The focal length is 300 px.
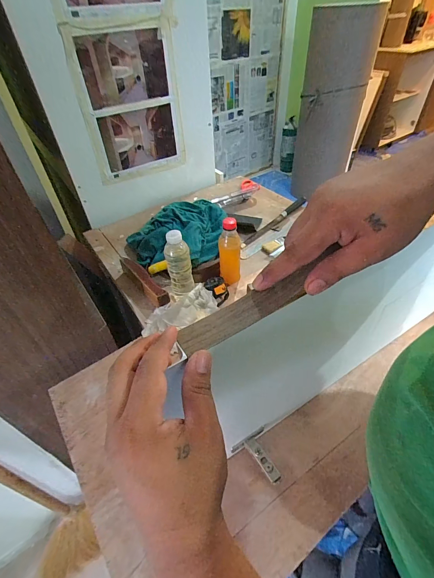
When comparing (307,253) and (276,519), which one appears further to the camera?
(276,519)

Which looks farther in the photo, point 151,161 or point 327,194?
point 151,161

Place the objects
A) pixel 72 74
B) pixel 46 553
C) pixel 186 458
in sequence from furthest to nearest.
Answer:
pixel 46 553
pixel 72 74
pixel 186 458

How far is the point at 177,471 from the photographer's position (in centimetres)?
18.4

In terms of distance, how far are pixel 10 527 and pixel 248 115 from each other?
2901 millimetres

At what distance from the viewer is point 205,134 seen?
1098 mm

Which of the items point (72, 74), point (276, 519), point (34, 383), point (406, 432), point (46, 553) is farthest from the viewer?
point (46, 553)

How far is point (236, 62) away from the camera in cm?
219.8

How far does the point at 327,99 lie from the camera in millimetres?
2033

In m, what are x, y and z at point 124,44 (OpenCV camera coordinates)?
(-0.252, -0.670, 0.812)

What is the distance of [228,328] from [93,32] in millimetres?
939

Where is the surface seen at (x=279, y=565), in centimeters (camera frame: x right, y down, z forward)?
(8.0, 35.3, 37.9)

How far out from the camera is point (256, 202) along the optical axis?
3.426ft

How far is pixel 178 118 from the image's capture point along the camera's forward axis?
1.01 metres

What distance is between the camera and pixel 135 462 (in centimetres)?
18.3

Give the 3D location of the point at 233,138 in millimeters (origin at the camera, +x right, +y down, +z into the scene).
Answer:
(144, -1305, 2577)

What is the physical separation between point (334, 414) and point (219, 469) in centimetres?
38.1

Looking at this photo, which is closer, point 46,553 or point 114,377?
point 114,377

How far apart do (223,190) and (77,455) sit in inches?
38.22

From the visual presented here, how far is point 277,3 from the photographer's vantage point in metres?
2.07

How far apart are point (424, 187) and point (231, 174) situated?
269.7 centimetres

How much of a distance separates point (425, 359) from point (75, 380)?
1.898 feet

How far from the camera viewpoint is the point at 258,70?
7.721 ft
